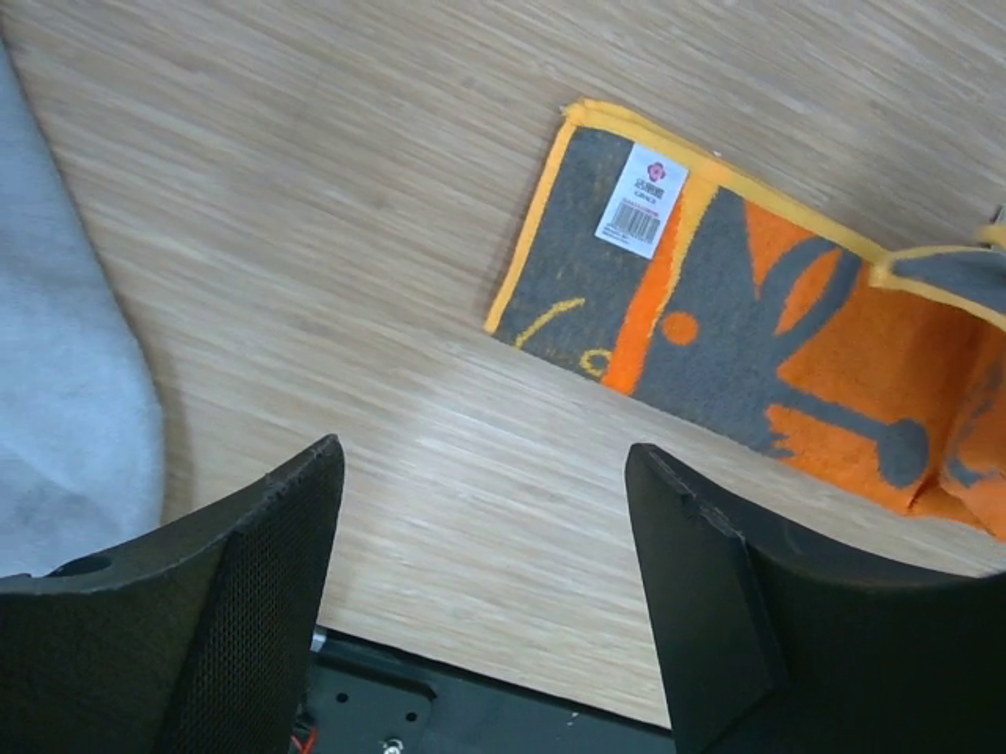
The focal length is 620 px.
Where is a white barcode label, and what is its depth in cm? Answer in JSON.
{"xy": [651, 181], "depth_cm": 30.0}
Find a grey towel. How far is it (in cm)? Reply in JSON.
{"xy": [82, 446], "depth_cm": 28.0}
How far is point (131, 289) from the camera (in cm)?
29.0
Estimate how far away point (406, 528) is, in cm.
33.1
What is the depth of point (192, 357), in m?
0.300
